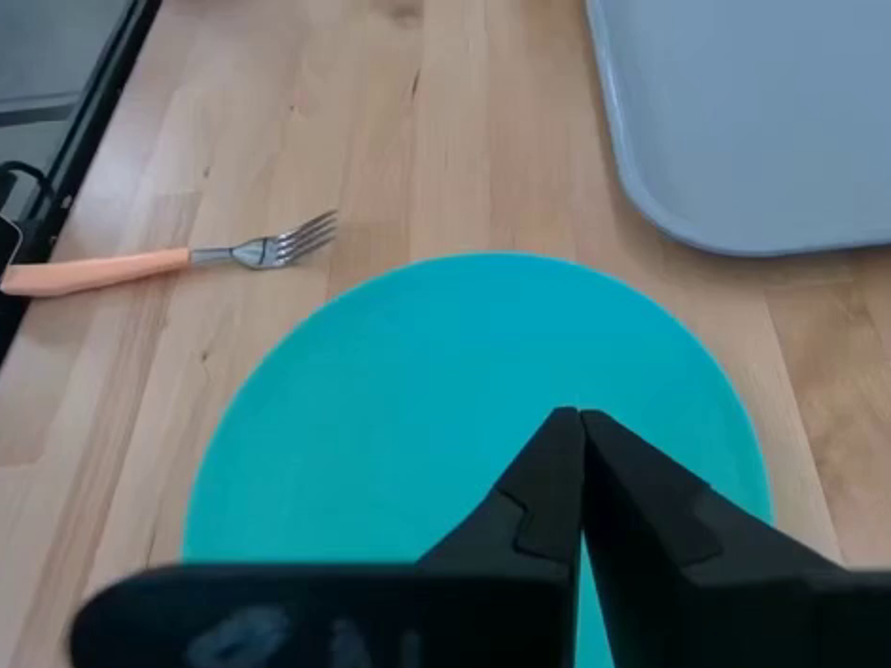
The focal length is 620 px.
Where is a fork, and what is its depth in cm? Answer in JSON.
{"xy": [48, 281], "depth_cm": 35.7}
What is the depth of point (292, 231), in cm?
36.9
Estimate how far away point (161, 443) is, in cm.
30.6
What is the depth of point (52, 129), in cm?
43.6
